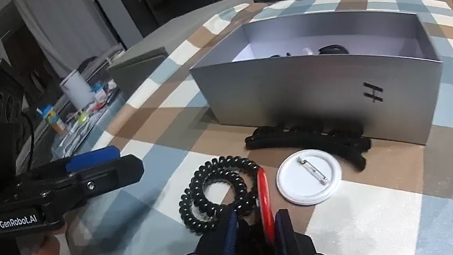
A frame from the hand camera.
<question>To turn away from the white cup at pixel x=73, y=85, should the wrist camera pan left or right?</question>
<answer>Right</answer>
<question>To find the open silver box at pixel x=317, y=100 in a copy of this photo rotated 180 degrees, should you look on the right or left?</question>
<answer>Left</answer>
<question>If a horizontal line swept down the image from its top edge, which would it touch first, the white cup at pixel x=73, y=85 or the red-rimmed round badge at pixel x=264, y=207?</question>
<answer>The white cup</answer>
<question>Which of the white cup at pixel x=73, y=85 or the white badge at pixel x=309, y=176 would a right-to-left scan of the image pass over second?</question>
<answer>The white cup</answer>
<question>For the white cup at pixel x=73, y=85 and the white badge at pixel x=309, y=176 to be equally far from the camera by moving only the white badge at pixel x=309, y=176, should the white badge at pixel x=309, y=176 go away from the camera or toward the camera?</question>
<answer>Away from the camera</answer>
